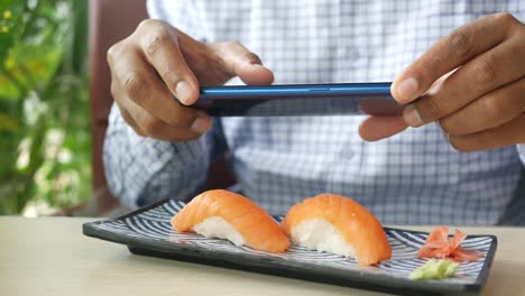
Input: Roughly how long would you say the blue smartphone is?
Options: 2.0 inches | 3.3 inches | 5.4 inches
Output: 5.4 inches
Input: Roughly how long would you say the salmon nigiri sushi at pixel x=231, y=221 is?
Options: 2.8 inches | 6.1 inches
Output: 2.8 inches
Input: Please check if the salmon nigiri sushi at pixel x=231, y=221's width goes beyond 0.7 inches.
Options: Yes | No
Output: Yes
